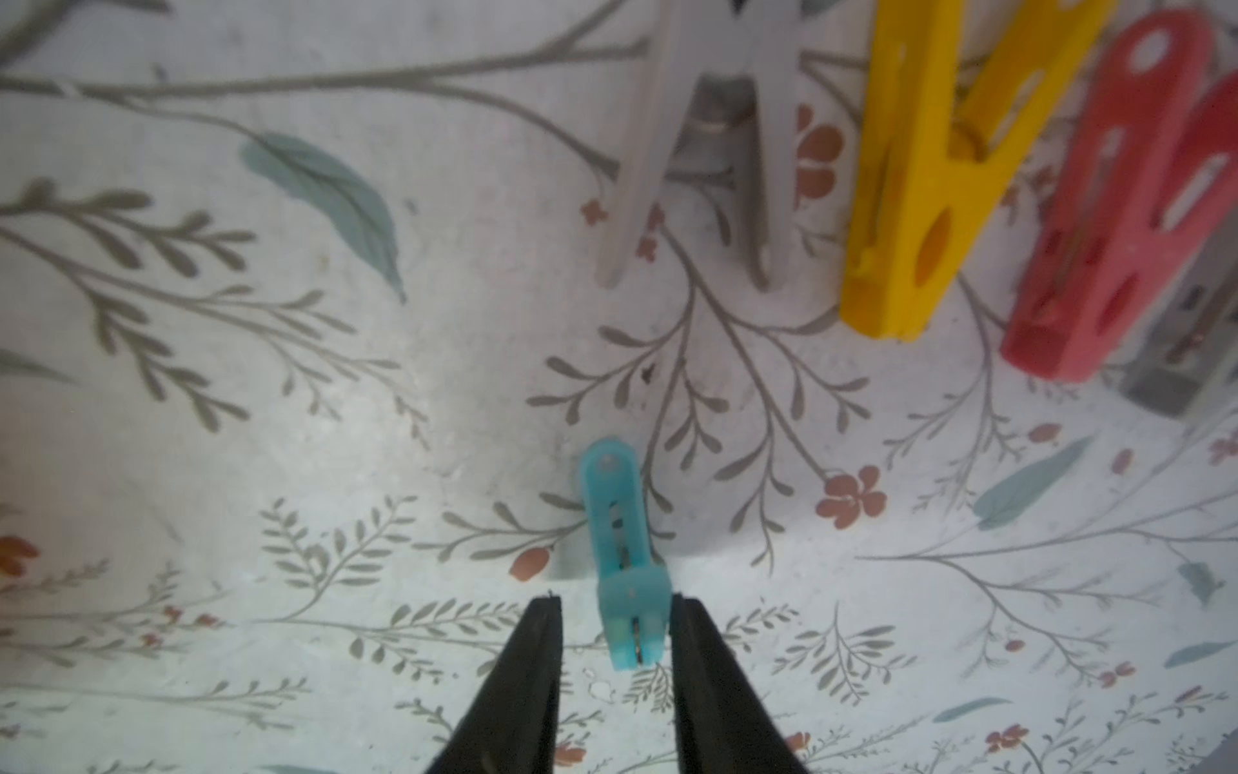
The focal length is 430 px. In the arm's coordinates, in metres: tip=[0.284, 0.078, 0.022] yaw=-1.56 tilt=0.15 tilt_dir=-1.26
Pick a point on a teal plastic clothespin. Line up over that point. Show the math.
Teal plastic clothespin: at (619, 530)
Where the gripper would land: (616, 626)
Offset right in the picture ≈ 0.002 m
Offset up in the picture ≈ 0.017 m
Picture right, in the arm's axes = (cos(yaw), sin(yaw)) = (cos(-1.56), sin(-1.56)) = (0.011, -1.000)
Picture up, in the arm's axes = (-sin(yaw), cos(yaw)) = (1.000, 0.011)
Move = offset right * picture right + offset up * picture up = 0.002 * (0.011, -1.000) + 0.017 * (1.000, 0.011) = (0.017, -0.002) m
Target = tip + move = (0.284, 0.078) + (0.017, -0.002) = (0.301, 0.076) m
Length of the move = sqrt(0.017^2 + (-0.002)^2) = 0.017 m
Lined up already (within 0.02 m)? 0.017 < 0.02, so yes
